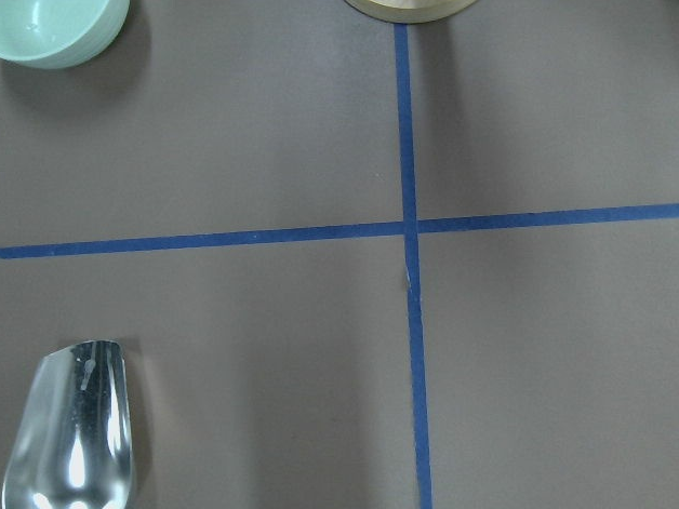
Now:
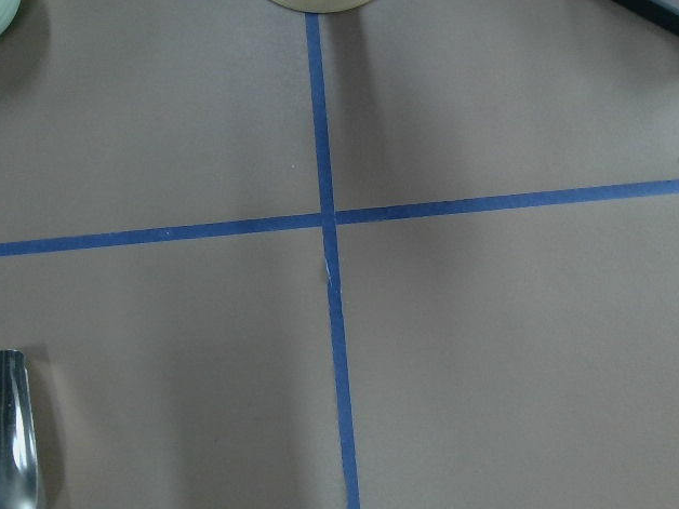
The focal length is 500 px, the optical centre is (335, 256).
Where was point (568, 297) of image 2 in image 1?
[657, 316]
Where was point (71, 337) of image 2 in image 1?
[163, 331]
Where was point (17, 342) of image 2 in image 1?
[113, 333]
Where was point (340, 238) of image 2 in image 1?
[421, 246]
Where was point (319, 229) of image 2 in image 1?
[401, 237]
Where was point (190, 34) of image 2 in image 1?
[282, 44]
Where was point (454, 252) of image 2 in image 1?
[538, 265]
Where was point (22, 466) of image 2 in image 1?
[115, 449]
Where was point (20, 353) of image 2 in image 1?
[116, 344]
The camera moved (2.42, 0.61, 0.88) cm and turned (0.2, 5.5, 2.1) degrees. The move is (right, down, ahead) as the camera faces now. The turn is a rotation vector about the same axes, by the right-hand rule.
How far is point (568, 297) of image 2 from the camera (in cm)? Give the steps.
Match in image 1: (657, 316)
Lens distortion: small
With the camera's turn undone = (657, 316) rotated by (-0.2, -5.5, -2.1) degrees = (595, 304)
Disparity in x = 595 − 568 = 27 px
Pixels from centre = 595 − 335 = 260 px
Depth = (focal length × move right − pixels from centre × move ahead) ÷ disparity = (500 × 2.42 − 260 × 0.88) ÷ 27 = (1210 − 228.8) ÷ 27 = 981.2 ÷ 27 = 36.3 cm
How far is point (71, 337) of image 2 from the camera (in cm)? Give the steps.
Match in image 1: (163, 331)
Lens distortion: small
With the camera's turn undone = (163, 331) rotated by (-0.2, -5.5, -2.1) degrees = (110, 343)
Disparity in x = 110 − 71 = 39 px
Pixels from centre = 110 − 335 = -225 px
Depth = (focal length × move right − pixels from centre × move ahead) ÷ disparity = (500 × 2.42 − (-225) × 0.88) ÷ 39 = (1210 − (-198)) ÷ 39 = 1408 ÷ 39 = 36.1 cm
